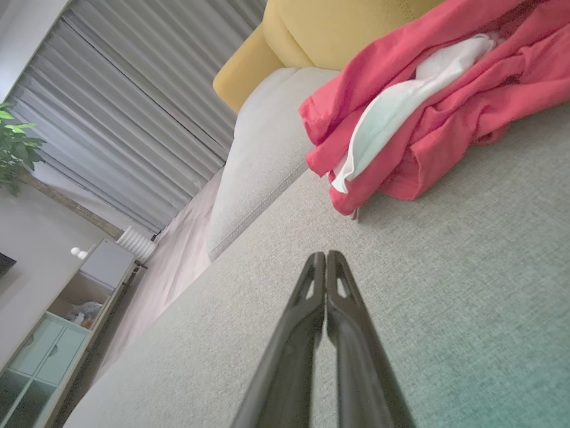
The distance between the lens and the spot at x=455, y=310 is 13.1 cm.
Going straight from the spot at x=81, y=182 to the spot at x=518, y=288 covers 445.4 cm.
Comparing the spot at x=397, y=359 with the spot at x=83, y=270, the nearer to the camera is the spot at x=397, y=359.
Looking at the spot at x=427, y=166 and the spot at x=28, y=54, what sits nearer the lens is the spot at x=427, y=166.
The spot at x=518, y=288 sits 11.6 cm from the camera.
Between the spot at x=83, y=270 and the spot at x=427, y=166, the distance is 298.3 cm.
The distance from the camera to the spot at x=81, y=182 is 377.7 cm.
